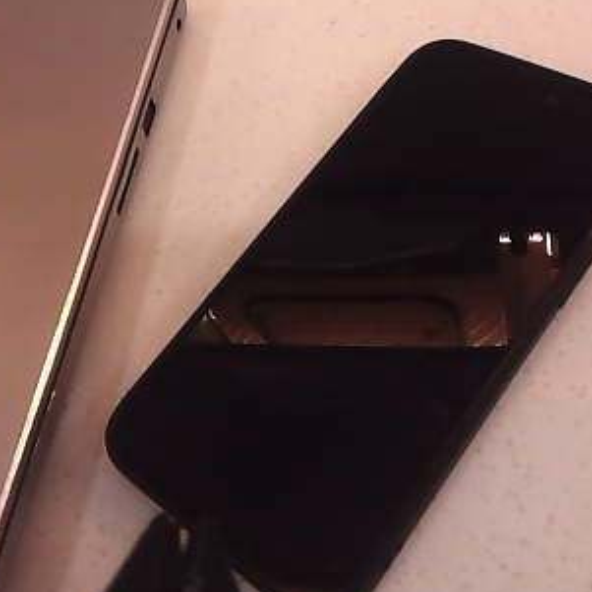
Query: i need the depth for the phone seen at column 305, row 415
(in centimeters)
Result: 22.3 centimeters.
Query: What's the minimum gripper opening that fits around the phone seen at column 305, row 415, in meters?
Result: 0.080 meters.
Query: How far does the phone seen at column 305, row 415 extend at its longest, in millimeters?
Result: 161 millimeters.
